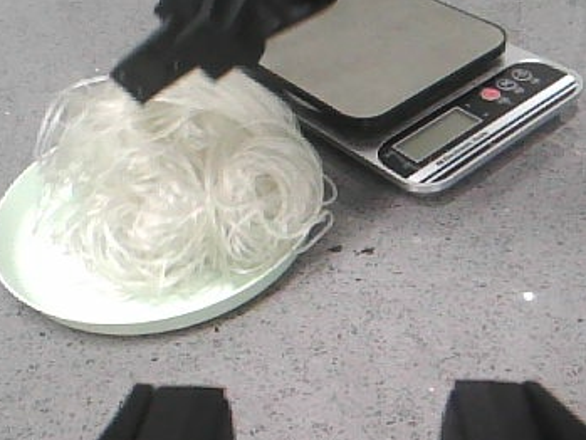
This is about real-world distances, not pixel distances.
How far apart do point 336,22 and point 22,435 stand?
1.068 ft

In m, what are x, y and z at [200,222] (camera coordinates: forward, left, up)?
(0.397, 0.044, -0.001)

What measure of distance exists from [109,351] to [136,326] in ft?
0.070

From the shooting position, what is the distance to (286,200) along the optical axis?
16.19 inches

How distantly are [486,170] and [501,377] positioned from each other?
15.0cm

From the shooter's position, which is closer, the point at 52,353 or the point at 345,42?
the point at 52,353

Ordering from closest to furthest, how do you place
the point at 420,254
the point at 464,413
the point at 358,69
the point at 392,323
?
the point at 464,413
the point at 392,323
the point at 420,254
the point at 358,69

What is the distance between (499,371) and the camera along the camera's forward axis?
1.197ft

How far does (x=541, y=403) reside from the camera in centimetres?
10.3

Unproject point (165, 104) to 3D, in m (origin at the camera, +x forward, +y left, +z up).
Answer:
(0.433, 0.066, 0.059)

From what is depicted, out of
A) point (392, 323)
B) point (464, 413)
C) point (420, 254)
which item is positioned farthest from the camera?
point (420, 254)

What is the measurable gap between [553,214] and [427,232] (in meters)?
0.069

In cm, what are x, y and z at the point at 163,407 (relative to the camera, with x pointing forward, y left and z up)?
(10.6, 1.6, -2.4)

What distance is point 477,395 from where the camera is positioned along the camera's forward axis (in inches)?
4.26

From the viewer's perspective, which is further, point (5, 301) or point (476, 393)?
point (5, 301)

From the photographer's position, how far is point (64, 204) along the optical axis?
0.450m

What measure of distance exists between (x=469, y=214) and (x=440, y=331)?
0.087 m

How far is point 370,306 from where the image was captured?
0.406 metres

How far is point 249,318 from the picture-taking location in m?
0.410

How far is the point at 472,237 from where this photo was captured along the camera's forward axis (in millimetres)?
433

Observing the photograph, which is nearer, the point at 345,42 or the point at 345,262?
the point at 345,262

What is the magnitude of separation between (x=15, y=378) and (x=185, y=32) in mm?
186

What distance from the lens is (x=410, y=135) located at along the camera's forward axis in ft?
1.549
